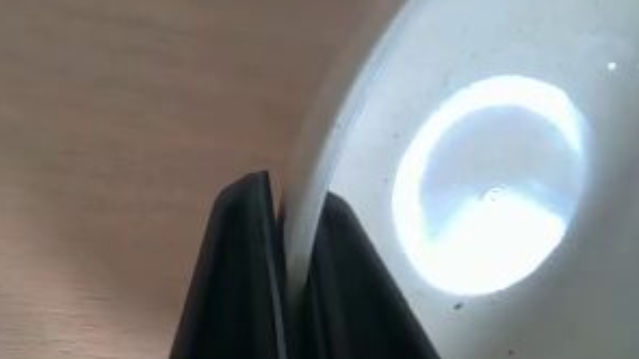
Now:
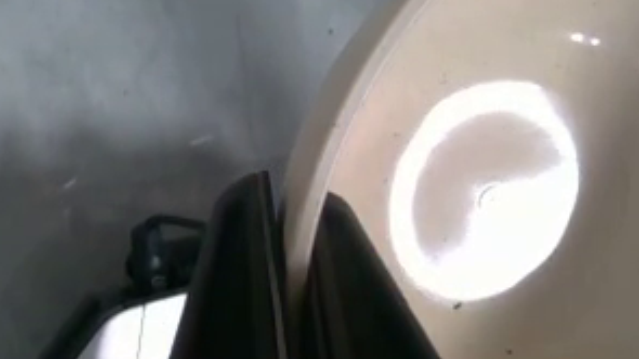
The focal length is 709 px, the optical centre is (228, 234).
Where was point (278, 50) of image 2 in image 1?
out of view
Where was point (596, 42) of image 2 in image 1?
moved
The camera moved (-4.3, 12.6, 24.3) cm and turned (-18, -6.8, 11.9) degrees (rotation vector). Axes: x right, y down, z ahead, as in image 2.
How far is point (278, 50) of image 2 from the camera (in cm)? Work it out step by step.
In image 1: out of view, so can't triangulate
Depth by eye ≈ 74.7 cm
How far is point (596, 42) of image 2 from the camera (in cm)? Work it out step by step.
In image 1: it moved, so can't triangulate
Depth by eye ≈ 14.5 cm
